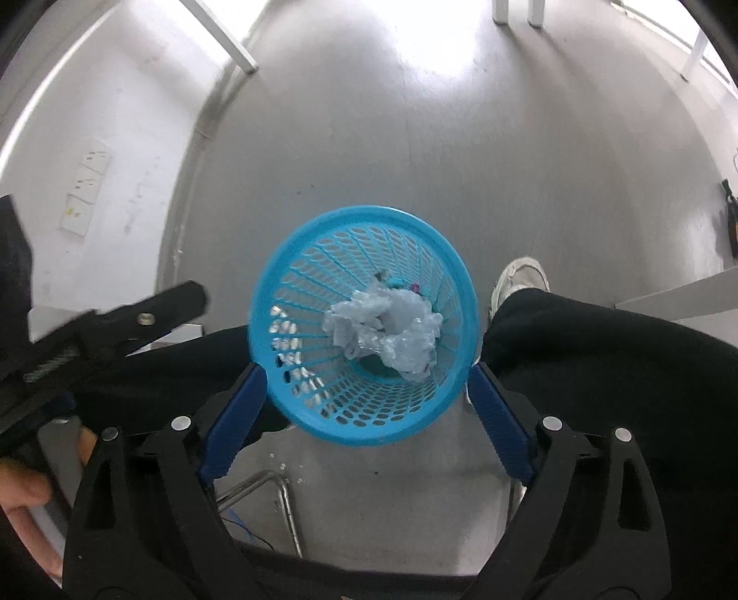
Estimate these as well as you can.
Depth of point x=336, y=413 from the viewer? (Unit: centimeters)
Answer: About 33.1 cm.
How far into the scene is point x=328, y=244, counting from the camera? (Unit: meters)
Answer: About 0.369 m.
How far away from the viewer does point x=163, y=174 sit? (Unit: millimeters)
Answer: About 660 mm.
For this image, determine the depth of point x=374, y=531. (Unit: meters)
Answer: About 0.460 m.
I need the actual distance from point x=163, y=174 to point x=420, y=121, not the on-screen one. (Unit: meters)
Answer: About 0.771 m.
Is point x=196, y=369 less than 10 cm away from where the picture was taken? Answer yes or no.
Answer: No.
